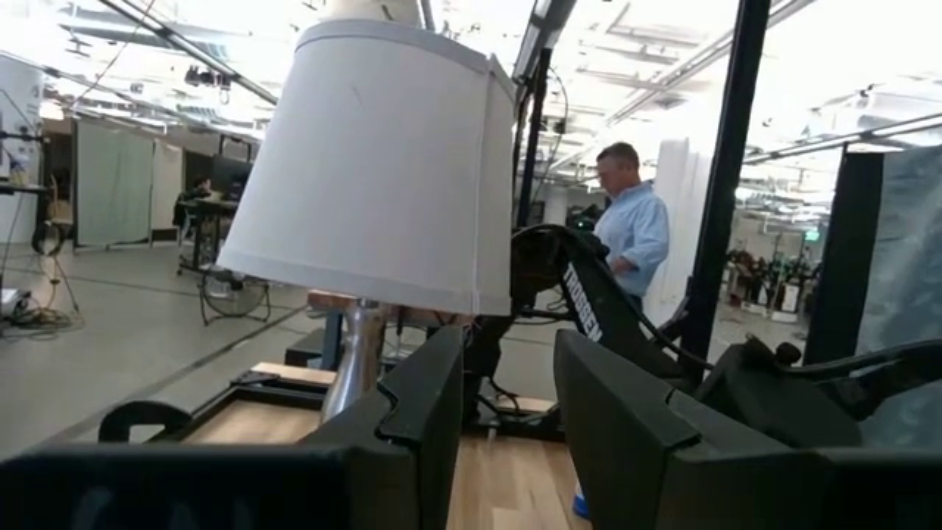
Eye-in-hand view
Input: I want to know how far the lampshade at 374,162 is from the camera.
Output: ~0.333 metres.
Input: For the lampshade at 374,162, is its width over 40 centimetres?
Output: No.
